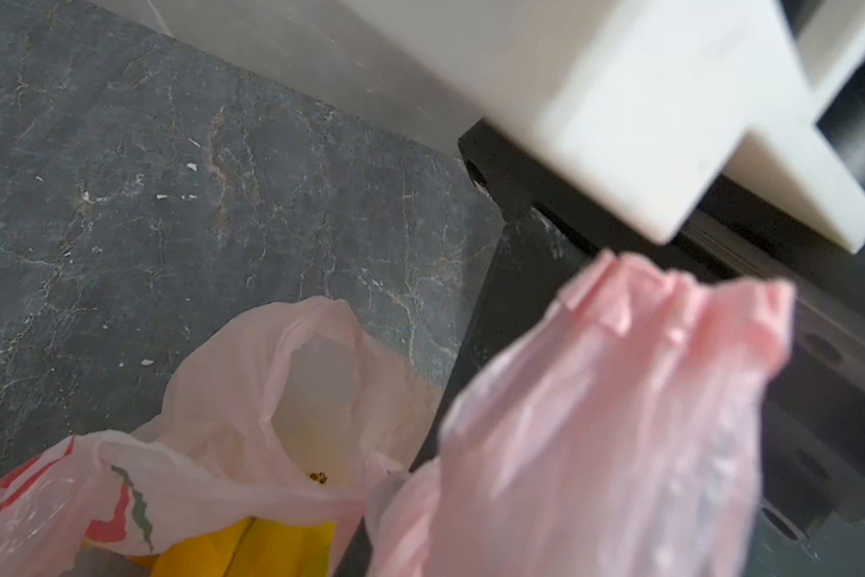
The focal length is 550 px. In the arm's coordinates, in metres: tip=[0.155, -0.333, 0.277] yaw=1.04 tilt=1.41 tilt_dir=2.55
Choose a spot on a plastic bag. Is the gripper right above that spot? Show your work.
Plastic bag: pixel (562, 544)
Spot straight below the gripper: (454, 520)
Gap right in the image ≈ -0.001 m
Gap up in the image ≈ -0.019 m
Image right, in the arm's axes = (cos(yaw), sin(yaw)) = (cos(1.04), sin(1.04)) = (0.506, 0.862)
Image up, in the arm's axes = (-sin(yaw), cos(yaw)) = (-0.862, 0.506)
Move = gap right · image right + gap up · image up = -0.001 · (0.506, 0.862) + (-0.019) · (-0.862, 0.506) = (0.016, -0.010) m
Target = tip + move = (0.155, -0.333) + (0.016, -0.010) = (0.171, -0.343) m
Distance to move = √(0.016² + (-0.010)²) = 0.019 m
Lined up (within 0.02 m)? 0.019 < 0.02, so yes
